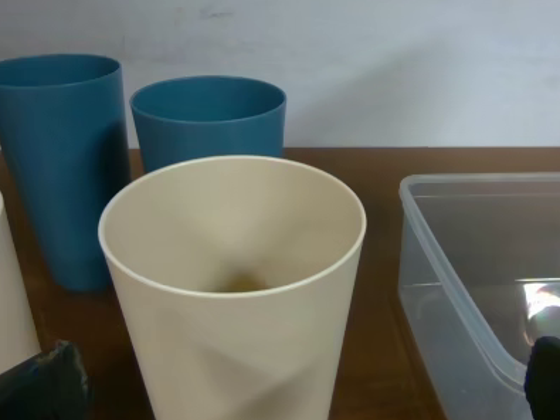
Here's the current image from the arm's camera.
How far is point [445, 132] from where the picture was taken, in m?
0.650 metres
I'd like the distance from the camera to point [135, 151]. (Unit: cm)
61.8 centimetres
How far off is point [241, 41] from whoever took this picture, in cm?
57.6 centimetres
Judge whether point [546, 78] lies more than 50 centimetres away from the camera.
Yes
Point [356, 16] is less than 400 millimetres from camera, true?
No
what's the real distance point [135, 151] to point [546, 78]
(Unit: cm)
57.4 centimetres
